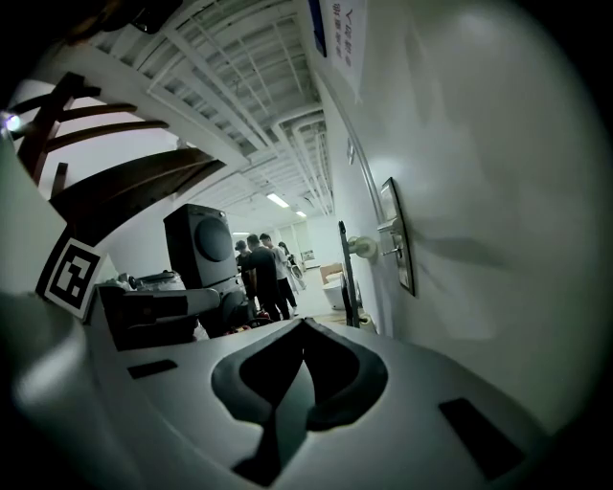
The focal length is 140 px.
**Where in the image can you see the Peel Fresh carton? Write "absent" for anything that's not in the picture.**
absent

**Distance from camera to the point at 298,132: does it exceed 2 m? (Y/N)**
N.

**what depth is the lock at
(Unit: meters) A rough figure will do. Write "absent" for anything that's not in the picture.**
0.4

